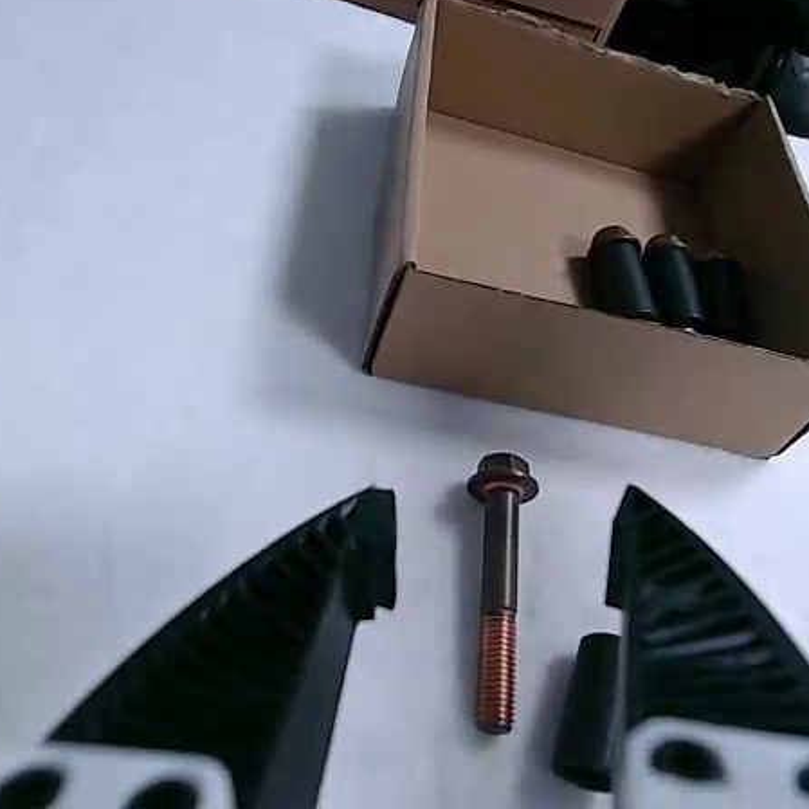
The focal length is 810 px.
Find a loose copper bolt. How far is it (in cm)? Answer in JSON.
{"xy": [498, 602], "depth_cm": 22.0}
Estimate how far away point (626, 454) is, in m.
0.276
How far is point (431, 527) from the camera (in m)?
0.238
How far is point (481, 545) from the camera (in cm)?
23.9
